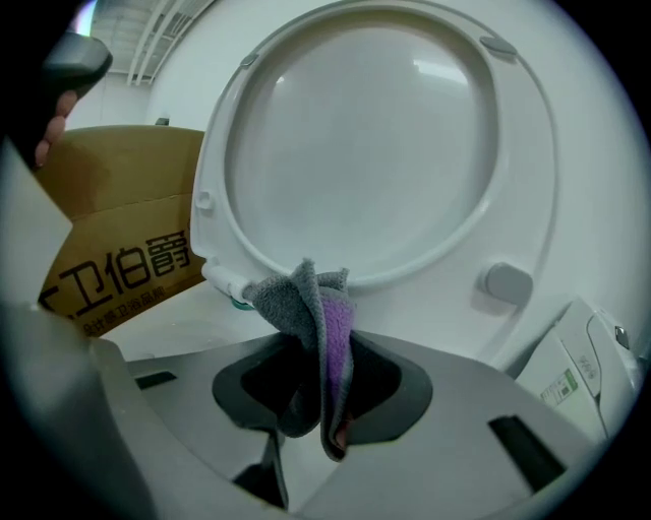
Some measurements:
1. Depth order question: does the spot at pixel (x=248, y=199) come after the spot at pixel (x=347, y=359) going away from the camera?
Yes
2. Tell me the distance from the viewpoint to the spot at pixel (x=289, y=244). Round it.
5 in
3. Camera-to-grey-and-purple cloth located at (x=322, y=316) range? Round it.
3 in
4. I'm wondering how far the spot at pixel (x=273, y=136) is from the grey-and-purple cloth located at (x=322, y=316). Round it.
6 in
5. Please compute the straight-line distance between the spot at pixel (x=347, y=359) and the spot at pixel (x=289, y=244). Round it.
4 in
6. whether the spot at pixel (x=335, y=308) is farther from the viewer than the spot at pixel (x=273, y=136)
No
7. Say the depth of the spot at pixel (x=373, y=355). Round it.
3 in
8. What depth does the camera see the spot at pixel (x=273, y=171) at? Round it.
5 in
